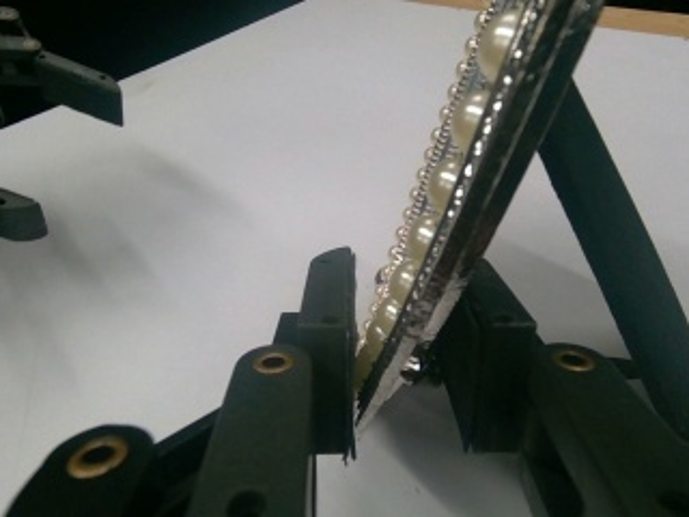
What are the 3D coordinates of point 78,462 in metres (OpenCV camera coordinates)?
(-0.031, 0.024, 0.055)

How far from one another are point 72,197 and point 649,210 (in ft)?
1.104

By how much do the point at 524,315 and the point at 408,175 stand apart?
0.196 m

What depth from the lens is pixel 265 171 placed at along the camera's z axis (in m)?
0.294

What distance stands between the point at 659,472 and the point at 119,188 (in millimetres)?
326

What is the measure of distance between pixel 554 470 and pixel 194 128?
348 mm

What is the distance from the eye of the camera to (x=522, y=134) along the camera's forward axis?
0.063m

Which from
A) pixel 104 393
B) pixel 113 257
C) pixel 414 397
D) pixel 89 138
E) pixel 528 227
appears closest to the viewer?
pixel 414 397

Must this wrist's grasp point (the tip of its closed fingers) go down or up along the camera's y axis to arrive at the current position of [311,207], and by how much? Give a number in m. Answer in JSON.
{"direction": "up", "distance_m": 0.034}

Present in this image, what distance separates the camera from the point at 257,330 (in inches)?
7.98

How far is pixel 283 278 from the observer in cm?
22.3

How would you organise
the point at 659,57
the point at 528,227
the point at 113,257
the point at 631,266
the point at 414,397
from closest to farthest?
1. the point at 631,266
2. the point at 414,397
3. the point at 528,227
4. the point at 113,257
5. the point at 659,57

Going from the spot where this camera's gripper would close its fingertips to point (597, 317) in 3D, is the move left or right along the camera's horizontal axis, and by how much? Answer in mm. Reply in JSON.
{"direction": "right", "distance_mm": 86}

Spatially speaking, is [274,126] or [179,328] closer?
[179,328]

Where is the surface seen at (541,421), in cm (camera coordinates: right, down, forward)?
(2.9, 2.4, 6.8)

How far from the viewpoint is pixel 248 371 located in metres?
0.068

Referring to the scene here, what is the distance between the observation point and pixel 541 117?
6.1cm

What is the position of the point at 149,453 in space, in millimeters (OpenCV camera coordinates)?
(-23, 23, 56)

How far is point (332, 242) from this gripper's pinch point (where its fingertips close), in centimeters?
12.5

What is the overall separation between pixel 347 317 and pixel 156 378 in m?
0.145

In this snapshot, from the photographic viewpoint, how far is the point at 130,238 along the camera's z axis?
0.882 ft

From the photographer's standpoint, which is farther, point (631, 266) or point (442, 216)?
point (631, 266)

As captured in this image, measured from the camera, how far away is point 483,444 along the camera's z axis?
78 millimetres

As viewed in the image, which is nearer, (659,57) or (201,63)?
(659,57)

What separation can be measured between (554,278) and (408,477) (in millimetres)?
102

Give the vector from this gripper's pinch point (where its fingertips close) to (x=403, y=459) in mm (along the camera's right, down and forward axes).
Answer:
(8, 59, 40)

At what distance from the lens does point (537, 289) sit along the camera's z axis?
19.1cm
